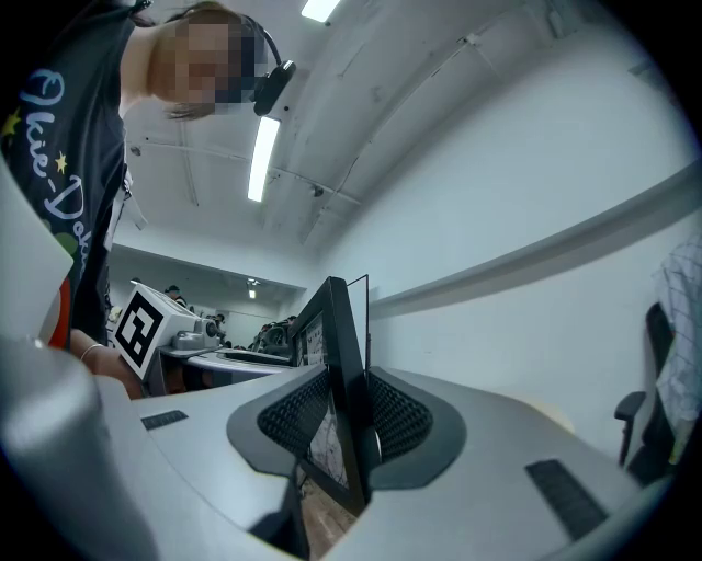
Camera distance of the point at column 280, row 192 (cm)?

221 centimetres

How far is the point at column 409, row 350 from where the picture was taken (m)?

1.31 metres

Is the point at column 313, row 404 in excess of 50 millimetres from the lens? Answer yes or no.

Yes

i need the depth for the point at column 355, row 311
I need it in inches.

64 inches

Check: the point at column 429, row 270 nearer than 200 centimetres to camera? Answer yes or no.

Yes

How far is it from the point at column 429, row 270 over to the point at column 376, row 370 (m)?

1.21 metres

